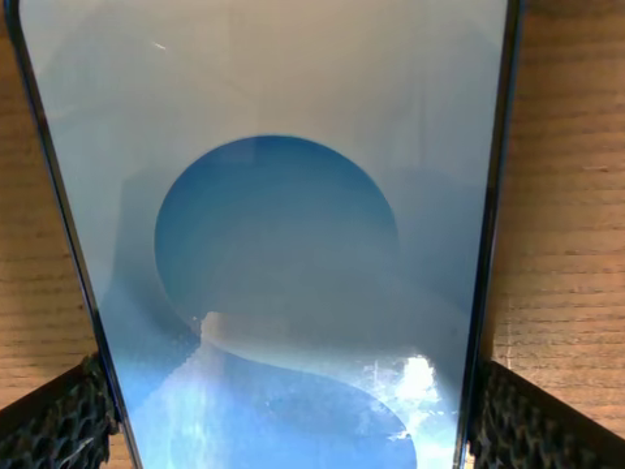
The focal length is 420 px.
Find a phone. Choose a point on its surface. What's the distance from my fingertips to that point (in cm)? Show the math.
Where the fingertips would meet: pixel (289, 384), depth ≈ 9.5 cm
Phone: pixel (271, 130), depth ≈ 7.0 cm
Ahead = object depth - fingertip depth = 7.0 - 9.5 = -2.5 cm
Right of the fingertips ≈ -0.3 cm
Down from the fingertips ≈ -5.1 cm
Straight-line distance = √(ahead² + right² + down²) = √((-2.5)² + (-0.3)² + (-5.1)²) = 5.7 cm
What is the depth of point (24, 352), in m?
0.095
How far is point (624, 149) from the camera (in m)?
0.074
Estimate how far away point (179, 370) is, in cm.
8.9
